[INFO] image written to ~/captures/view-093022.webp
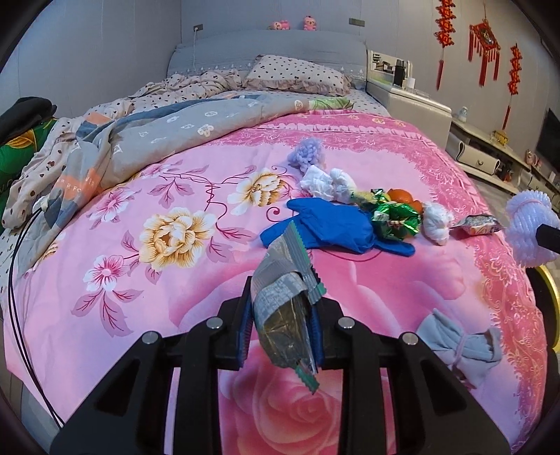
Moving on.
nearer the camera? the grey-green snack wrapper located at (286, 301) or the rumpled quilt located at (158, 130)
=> grey-green snack wrapper
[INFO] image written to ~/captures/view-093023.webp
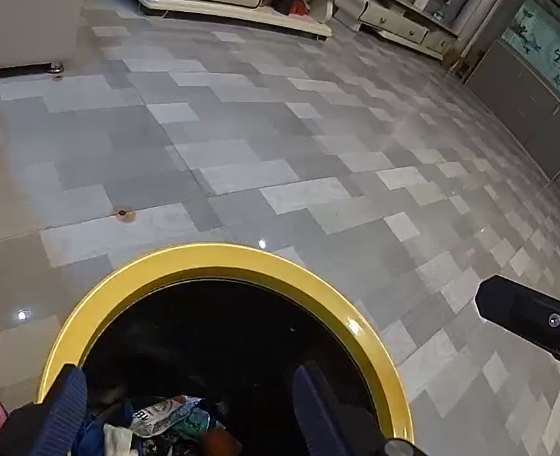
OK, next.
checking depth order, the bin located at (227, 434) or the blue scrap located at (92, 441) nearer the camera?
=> blue scrap
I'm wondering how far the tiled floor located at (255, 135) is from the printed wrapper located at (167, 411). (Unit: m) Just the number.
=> 1.045
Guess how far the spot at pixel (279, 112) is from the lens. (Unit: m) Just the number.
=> 1.488
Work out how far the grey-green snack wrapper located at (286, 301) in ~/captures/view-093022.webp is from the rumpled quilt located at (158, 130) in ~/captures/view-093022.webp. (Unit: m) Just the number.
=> 0.657
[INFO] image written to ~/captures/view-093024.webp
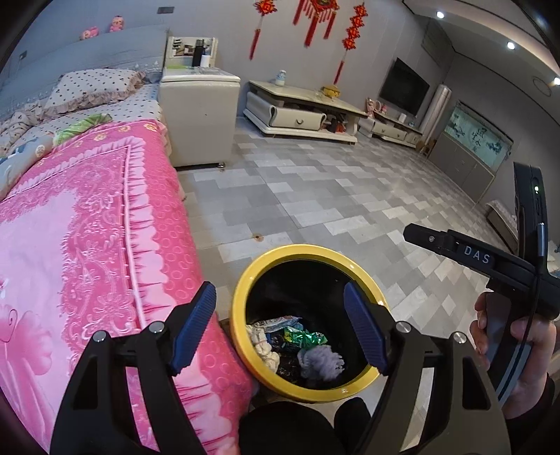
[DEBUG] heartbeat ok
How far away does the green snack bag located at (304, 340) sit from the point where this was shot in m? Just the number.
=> 0.435
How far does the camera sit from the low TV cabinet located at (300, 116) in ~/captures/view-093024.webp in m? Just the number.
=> 1.869
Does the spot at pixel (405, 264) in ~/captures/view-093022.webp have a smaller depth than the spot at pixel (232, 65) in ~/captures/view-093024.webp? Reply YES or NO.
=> YES
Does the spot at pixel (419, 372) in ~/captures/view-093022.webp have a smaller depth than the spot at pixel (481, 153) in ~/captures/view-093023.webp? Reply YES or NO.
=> YES
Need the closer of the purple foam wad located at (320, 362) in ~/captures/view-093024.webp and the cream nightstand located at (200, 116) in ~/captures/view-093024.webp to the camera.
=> purple foam wad
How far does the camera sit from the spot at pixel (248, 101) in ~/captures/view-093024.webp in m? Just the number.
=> 2.066
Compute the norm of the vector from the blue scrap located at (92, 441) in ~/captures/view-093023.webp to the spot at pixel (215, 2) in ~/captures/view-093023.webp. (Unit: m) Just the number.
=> 1.981
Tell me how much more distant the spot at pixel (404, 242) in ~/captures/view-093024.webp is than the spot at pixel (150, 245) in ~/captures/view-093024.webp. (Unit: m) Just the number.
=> 1.031
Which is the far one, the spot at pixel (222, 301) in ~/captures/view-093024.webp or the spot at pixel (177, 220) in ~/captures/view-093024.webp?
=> spot at pixel (222, 301) in ~/captures/view-093024.webp
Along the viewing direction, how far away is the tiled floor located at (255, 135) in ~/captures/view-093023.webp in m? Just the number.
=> 1.304
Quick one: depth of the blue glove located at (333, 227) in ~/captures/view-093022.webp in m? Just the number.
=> 0.227
